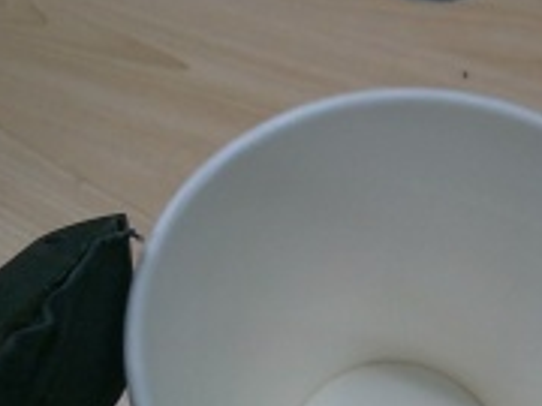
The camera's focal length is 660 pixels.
> What's the camera's distance to the spot at <528, 82>? No need to be exact. Tell me briefly.
The distance from the camera to the spot at <528, 82> is 24 centimetres.
> What's the camera's distance to the spot at <133, 130>? No need to be exact. Tell me briefly.
The distance from the camera to the spot at <133, 130> is 24 centimetres.
> What's the camera's distance to the spot at <124, 58>? No need to be exact. Tell me briefly.
The distance from the camera to the spot at <124, 58> is 27 centimetres.
> What's the camera's distance to the spot at <341, 13>? No need to be exact. Tell me briefly.
The distance from the camera to the spot at <341, 13> is 27 centimetres.
